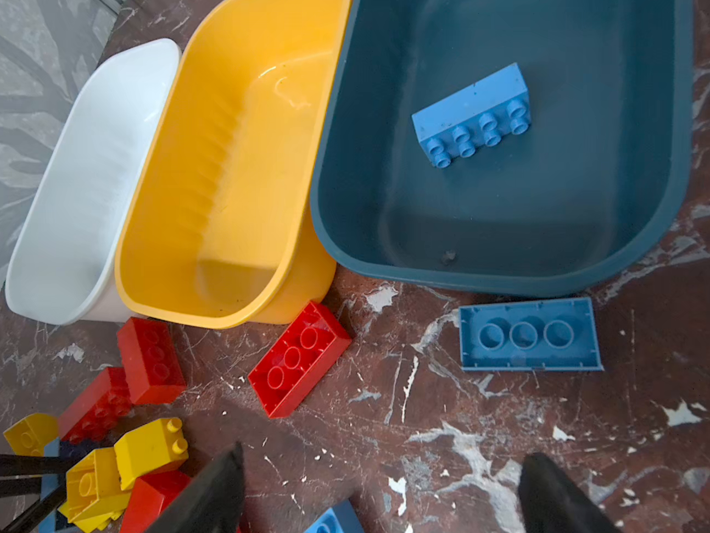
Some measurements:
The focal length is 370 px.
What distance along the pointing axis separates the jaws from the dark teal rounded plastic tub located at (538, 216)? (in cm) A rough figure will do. About 13 centimeters along the axis.
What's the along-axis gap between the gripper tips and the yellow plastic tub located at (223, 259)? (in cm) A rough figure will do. 22 centimeters from the fingertips.
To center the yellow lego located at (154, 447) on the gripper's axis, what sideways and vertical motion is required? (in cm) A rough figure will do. Move 15 centimeters left and 14 centimeters down.
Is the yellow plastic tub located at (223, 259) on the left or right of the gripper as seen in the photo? Hmm, left.
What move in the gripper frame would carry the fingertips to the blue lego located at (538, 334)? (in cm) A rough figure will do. Move 8 centimeters right, 3 centimeters down and 9 centimeters forward.
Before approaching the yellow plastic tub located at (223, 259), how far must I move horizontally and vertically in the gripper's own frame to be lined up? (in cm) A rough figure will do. You'd move 12 centimeters left and 5 centimeters down.
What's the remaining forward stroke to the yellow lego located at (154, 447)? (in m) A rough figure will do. Around 0.12 meters forward.
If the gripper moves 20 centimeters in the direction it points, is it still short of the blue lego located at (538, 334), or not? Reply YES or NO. NO.
